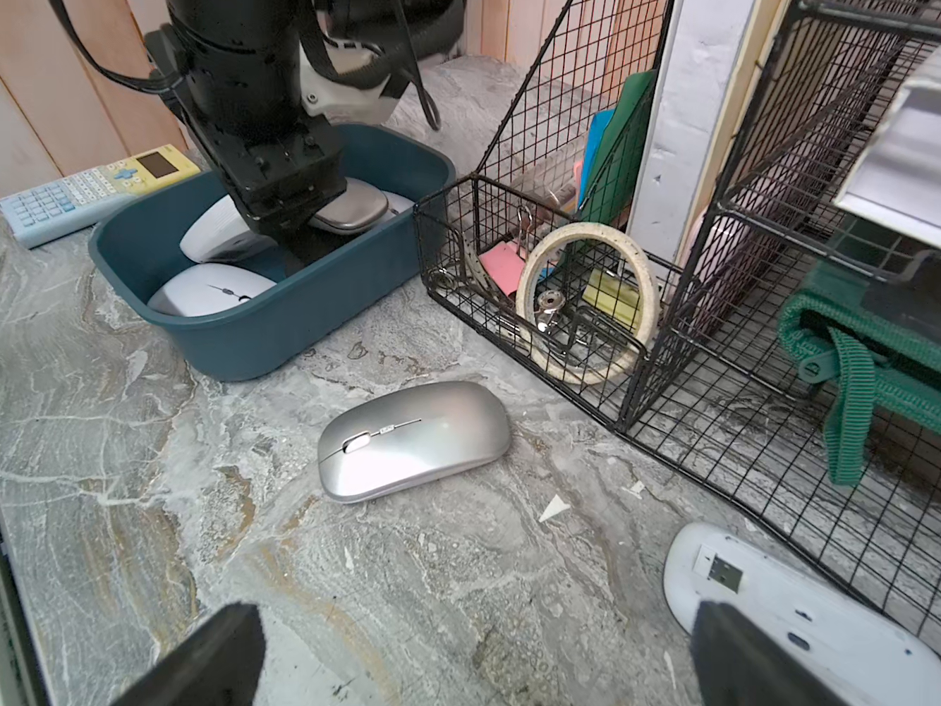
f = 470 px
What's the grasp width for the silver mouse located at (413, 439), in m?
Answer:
~0.056 meters
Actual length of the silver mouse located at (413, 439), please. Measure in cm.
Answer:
~11.2 centimeters
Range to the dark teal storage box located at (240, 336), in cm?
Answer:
~29.1 centimeters
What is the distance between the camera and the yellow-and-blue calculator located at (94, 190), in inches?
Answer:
~18.0 inches
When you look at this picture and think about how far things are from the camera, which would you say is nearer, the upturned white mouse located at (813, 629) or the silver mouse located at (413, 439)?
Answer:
the upturned white mouse
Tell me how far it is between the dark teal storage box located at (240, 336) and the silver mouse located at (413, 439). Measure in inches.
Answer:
~4.9 inches
